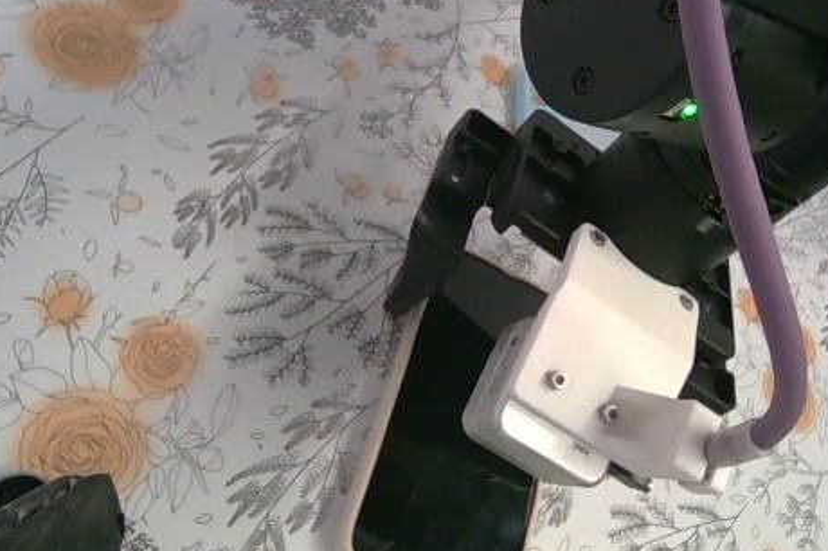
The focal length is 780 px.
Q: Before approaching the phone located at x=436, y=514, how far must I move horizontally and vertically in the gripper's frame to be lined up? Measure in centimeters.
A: 1.7 to the left and 15.3 down
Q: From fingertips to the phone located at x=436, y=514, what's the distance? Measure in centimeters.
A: 22.0
